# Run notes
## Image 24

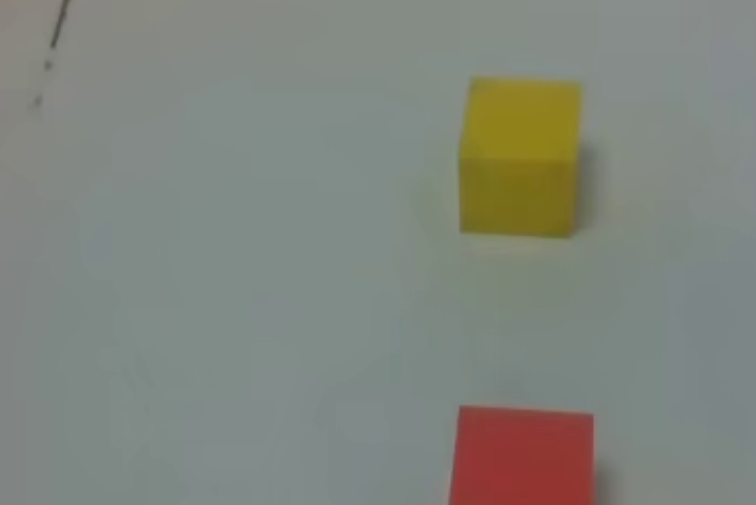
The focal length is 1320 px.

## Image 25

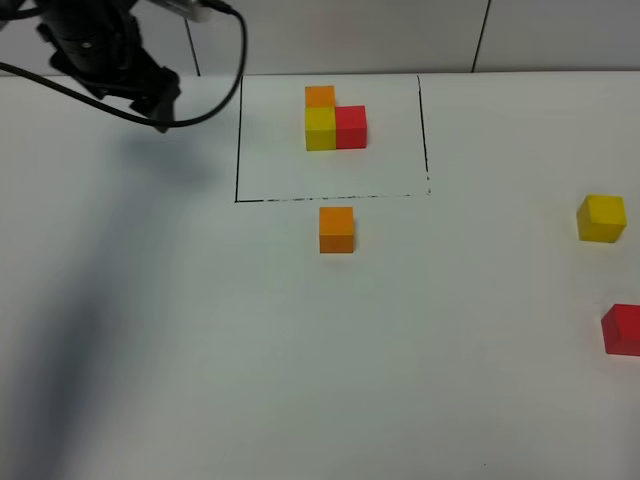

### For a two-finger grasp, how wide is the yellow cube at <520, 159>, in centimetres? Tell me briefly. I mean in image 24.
4.1cm or so.

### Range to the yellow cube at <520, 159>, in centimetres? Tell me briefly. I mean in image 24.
45.4cm, roughly.

